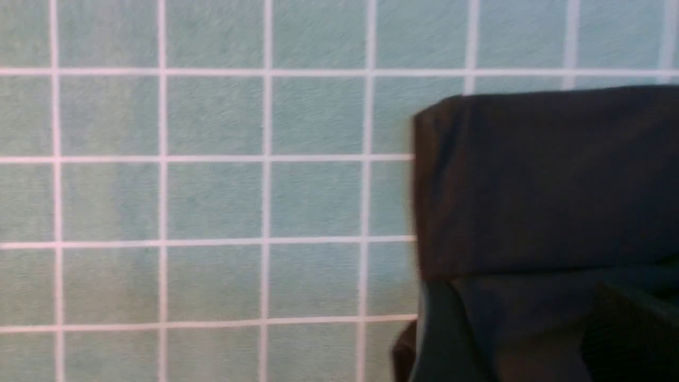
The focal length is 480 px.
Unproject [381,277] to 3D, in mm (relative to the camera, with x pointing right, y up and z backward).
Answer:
(20, -41, -242)

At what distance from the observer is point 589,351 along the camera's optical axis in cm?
11.8

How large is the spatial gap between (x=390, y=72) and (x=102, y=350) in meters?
0.20

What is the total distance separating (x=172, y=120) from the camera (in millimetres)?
228

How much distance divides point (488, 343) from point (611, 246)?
8.1 centimetres

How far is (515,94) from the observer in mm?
238

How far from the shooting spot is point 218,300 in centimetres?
23.7

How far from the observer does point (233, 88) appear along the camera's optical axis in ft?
0.75

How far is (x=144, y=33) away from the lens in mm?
224

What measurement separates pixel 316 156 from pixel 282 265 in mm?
56

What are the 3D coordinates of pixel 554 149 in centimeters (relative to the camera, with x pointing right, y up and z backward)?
(10.7, 2.4, -24.1)

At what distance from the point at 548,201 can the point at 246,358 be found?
0.559ft

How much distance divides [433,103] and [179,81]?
0.401ft

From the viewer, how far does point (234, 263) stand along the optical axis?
23.6 cm

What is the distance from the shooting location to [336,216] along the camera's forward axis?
0.781ft

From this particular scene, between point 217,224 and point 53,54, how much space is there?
10.8 cm

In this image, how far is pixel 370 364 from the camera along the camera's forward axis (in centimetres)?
24.6

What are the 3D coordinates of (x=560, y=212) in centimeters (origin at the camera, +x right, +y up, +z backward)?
(11.1, -0.8, -24.3)
